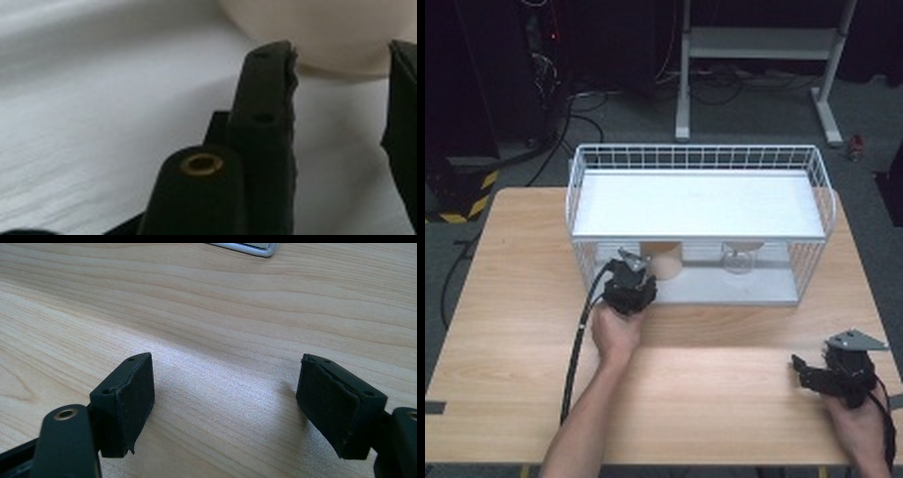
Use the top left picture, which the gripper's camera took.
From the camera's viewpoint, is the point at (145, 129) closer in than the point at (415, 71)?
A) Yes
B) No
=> B
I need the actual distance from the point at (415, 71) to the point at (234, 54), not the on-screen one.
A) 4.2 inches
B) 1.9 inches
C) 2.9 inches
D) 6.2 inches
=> B
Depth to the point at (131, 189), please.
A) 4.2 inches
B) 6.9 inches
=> A
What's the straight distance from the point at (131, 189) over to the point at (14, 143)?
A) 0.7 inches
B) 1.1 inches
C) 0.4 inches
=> B
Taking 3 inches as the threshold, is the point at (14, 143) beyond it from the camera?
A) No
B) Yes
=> B
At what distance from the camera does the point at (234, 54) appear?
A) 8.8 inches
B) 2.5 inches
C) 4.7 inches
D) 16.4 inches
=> C
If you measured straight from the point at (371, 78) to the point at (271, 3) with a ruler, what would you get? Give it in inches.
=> 1.2 inches
